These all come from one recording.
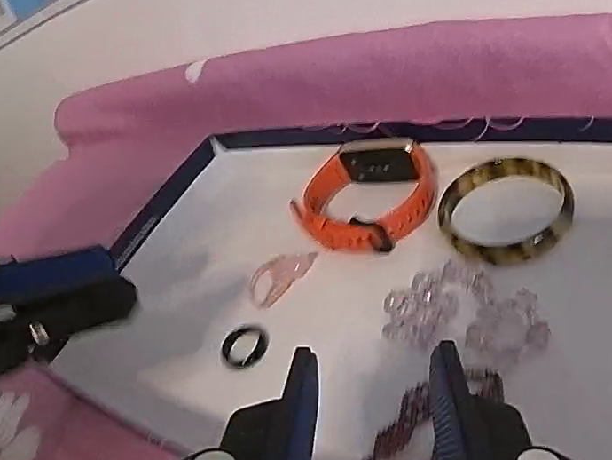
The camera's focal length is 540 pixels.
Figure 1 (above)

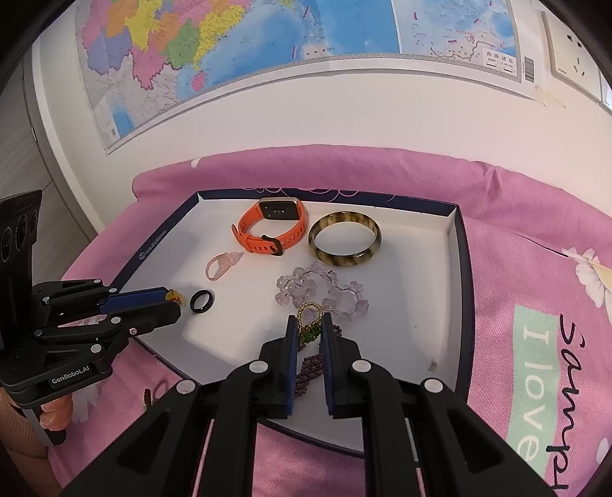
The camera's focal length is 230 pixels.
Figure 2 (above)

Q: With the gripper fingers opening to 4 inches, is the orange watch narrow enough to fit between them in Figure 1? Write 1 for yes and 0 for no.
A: 1
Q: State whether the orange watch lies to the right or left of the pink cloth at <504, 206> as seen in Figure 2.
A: left
